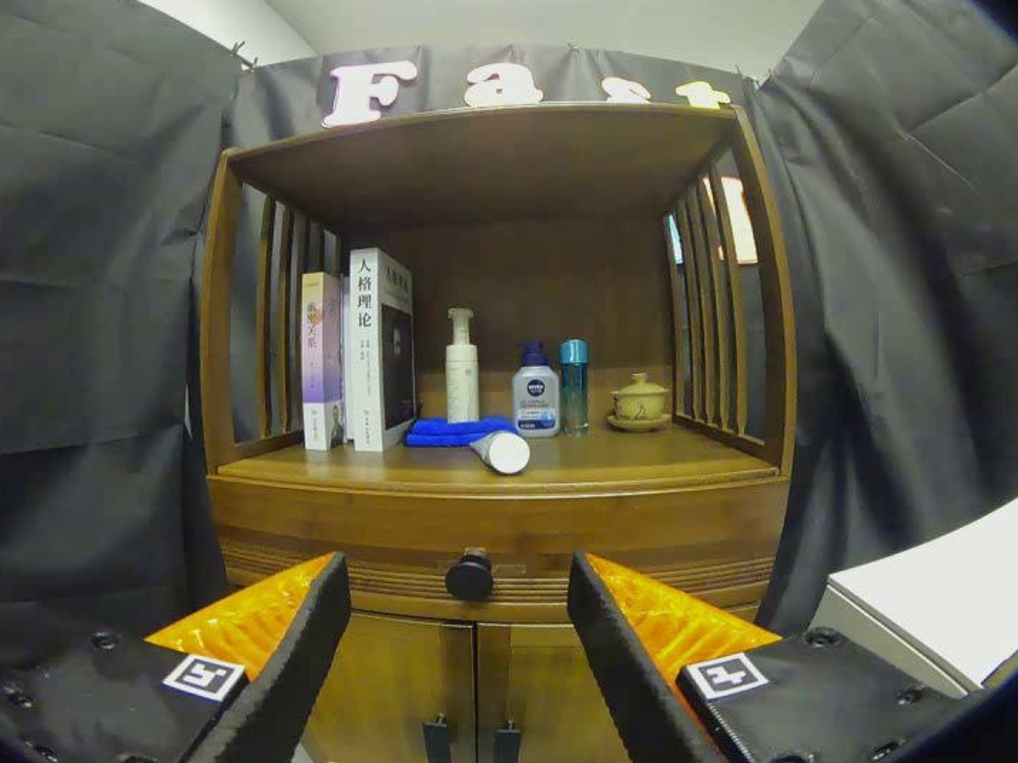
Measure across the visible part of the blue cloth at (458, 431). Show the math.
Actual size ≈ 13.3 cm
Endpoints: (406, 434), (516, 429)
Size in pixels = √((516 - 406)² + (434 - 429)²) = 110 px
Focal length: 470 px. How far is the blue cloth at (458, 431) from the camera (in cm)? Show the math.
Distance from the camera = focal length × actual size / size in pixels = 470 × 13.3 / 110 = 56.8 cm
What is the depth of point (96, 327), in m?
0.715
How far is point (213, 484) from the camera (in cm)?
39.5
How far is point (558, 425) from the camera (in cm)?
59.7
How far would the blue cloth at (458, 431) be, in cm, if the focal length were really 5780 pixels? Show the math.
Distance from the camera = focal length × actual size / size in pixels = 5780 × 13.3 / 110 = 698.9 cm
